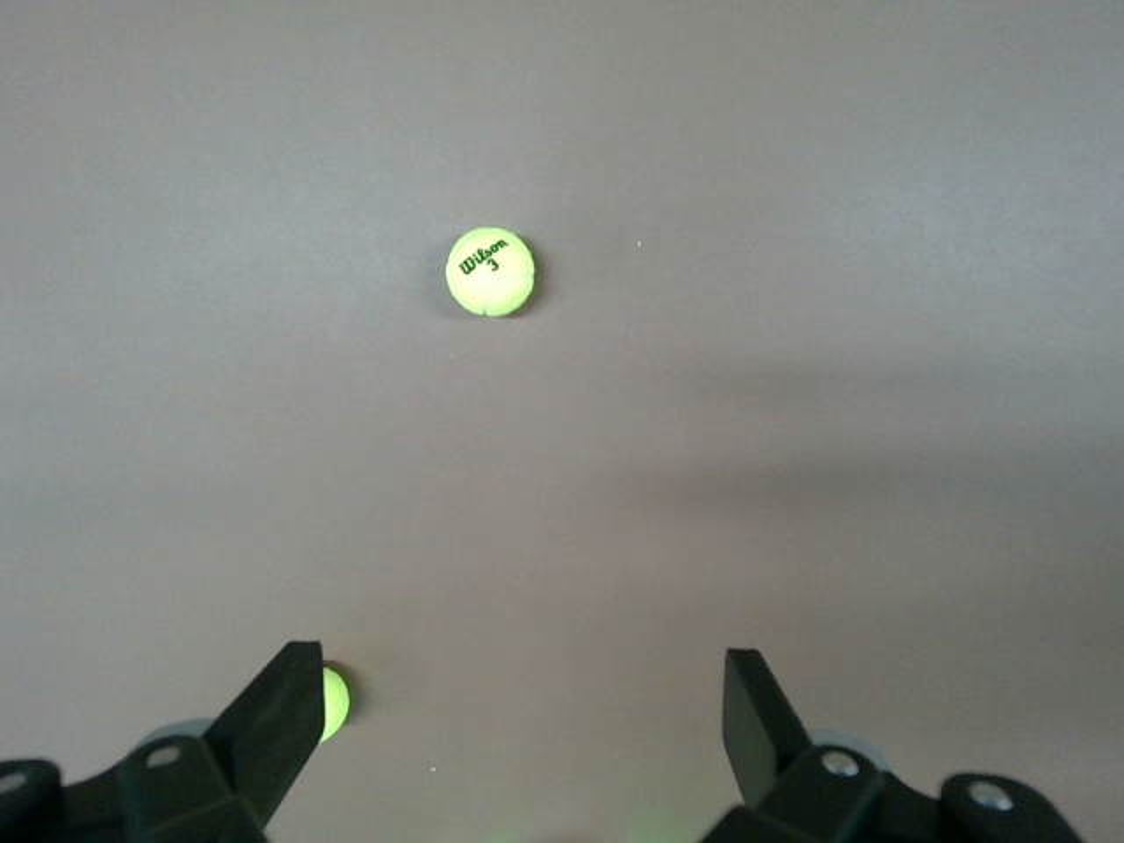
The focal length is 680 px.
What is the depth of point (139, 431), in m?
0.60
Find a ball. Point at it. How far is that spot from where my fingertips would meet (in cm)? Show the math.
Where the fingertips would meet: at (524, 686), depth ~ 16.4 cm
Ball: at (490, 271), depth ~ 50.9 cm
Ahead = object depth - fingertip depth = 50.9 - 16.4 = 34.5 cm
Right of the fingertips ~ -4.7 cm
Down from the fingertips ~ -18.0 cm
Straight-line distance = sqrt(ahead**2 + right**2 + down**2) = sqrt(34.5**2 + (-4.7)**2 + (-18.0)**2) = 39.2 cm
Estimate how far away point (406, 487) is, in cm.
60.7
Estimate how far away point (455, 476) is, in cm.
60.4
